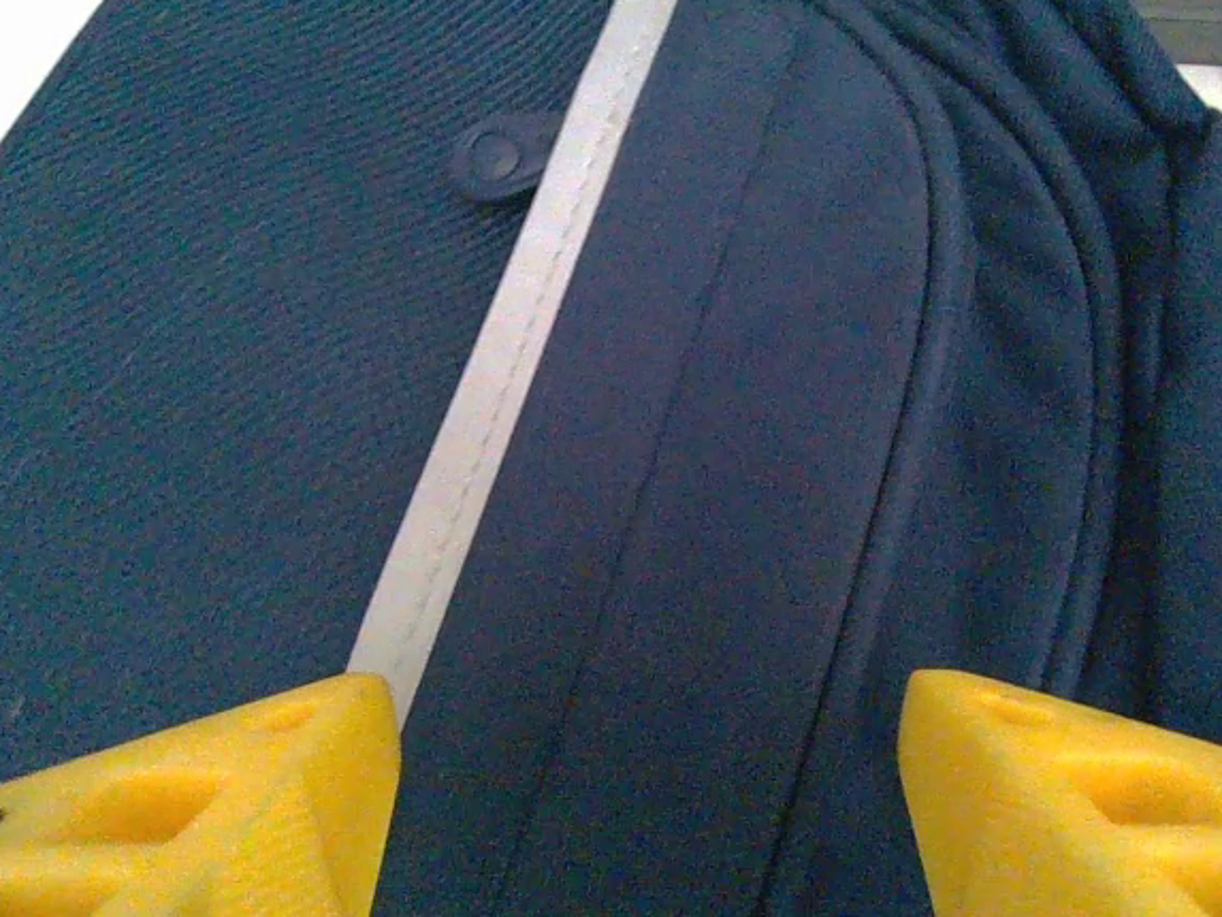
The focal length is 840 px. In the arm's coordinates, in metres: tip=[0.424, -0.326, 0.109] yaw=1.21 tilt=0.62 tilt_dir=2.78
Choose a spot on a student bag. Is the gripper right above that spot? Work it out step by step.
Student bag: pixel (207, 320)
Spot straight below the gripper: (649, 686)
Offset right in the image ~ -0.065 m
Offset up in the image ~ 0.053 m
Image right, in the arm's axes = (cos(yaw), sin(yaw)) = (cos(1.21), sin(1.21)) = (0.353, 0.936)
Image up, in the arm's axes = (-sin(yaw), cos(yaw)) = (-0.936, 0.353)
Move = offset right * image right + offset up * image up = -0.065 * (0.353, 0.936) + 0.053 * (-0.936, 0.353) = (-0.073, -0.042) m
Goal = tip + move = (0.424, -0.326) + (-0.073, -0.042) = (0.351, -0.368) m
Length of the move = sqrt((-0.073)**2 + (-0.042)**2) = 0.084 m
Lined up (within 0.02 m)? 0.084 >= 0.02, so no
